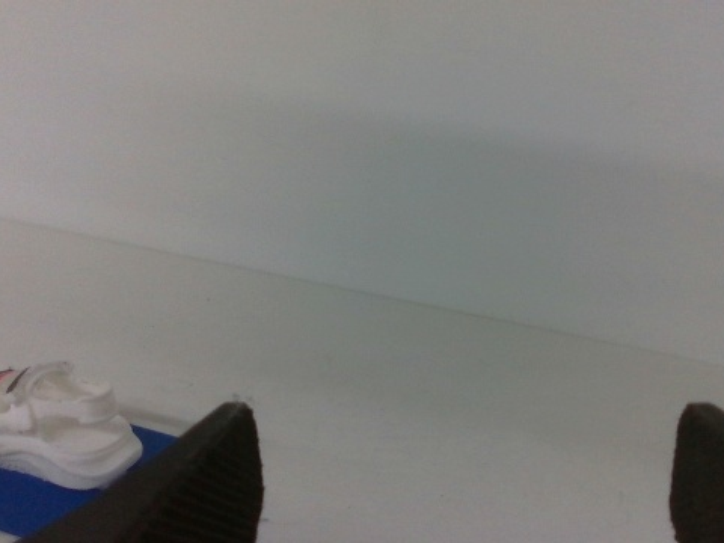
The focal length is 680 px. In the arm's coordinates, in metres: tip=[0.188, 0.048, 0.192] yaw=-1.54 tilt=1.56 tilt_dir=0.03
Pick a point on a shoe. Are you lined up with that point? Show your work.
Shoe: pixel (39, 421)
Where the gripper would land if it went straight down: below the image
Error right in the image ≈ -0.198 m
Error up in the image ≈ 0.224 m
Image right, in the arm's axes = (cos(yaw), sin(yaw)) = (cos(-1.54), sin(-1.54)) = (0.031, -1.000)
Image up, in the arm's axes = (-sin(yaw), cos(yaw)) = (1.000, 0.031)
Move = error right · image right + error up · image up = -0.198 · (0.031, -1.000) + 0.224 · (1.000, 0.031) = (0.218, 0.205) m
New position = tip + move = (0.188, 0.048) + (0.218, 0.205) = (0.406, 0.253) m
Distance to move = √(0.218² + 0.205²) = 0.299 m
Lined up (within 0.02 m)? 0.299 ≥ 0.02, so no
